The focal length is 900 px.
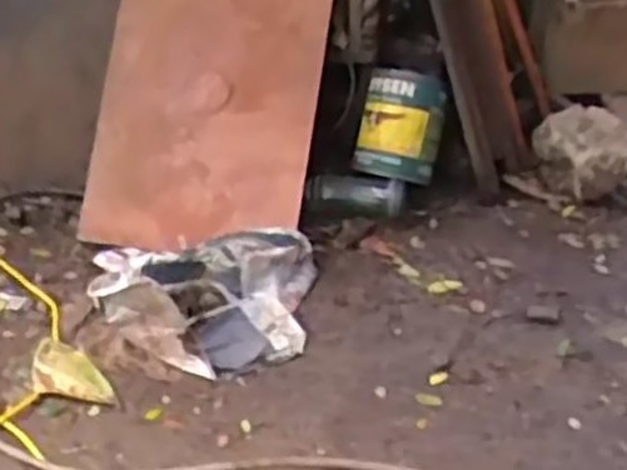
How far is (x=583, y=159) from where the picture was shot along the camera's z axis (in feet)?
5.96

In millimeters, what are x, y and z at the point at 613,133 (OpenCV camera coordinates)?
(644, -219, 1922)

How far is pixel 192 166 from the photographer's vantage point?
1.68m

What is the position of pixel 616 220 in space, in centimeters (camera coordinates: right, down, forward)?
(61.8, -2.9, 182.8)

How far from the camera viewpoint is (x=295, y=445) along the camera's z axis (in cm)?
122.2

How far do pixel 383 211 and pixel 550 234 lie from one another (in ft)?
1.08

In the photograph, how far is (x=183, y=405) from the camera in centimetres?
131.1

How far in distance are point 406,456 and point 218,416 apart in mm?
271

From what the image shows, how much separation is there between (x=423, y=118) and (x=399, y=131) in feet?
0.21

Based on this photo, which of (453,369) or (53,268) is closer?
(453,369)

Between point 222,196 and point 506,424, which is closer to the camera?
point 506,424

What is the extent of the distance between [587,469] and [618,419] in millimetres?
119

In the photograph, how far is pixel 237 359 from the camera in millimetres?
1398

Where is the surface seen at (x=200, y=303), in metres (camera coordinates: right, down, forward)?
(-0.176, 0.107, 1.410)

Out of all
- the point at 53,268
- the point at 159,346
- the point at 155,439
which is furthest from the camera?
the point at 53,268

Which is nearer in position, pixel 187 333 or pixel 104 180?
pixel 187 333

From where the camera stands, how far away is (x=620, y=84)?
2328 mm

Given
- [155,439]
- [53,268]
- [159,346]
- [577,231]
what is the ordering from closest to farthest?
[155,439], [159,346], [53,268], [577,231]

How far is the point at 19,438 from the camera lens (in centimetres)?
122.5

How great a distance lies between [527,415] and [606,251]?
0.55 metres

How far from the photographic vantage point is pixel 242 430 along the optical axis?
1.25m

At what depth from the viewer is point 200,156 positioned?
5.532 feet

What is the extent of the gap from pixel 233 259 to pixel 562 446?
1.955 ft
